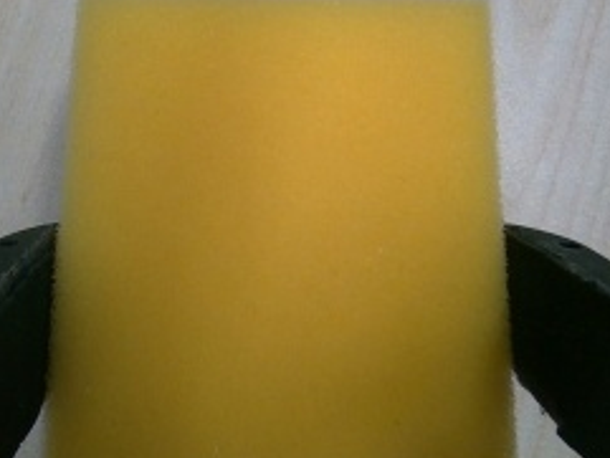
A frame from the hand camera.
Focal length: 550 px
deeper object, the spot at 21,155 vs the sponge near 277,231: the spot at 21,155
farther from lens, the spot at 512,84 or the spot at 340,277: the spot at 512,84
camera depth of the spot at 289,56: 9.0 centimetres
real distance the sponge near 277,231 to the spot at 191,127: 2.3 centimetres
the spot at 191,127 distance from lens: 8.2 centimetres
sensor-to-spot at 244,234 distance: 7.3 centimetres
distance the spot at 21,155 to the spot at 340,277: 8.2 centimetres
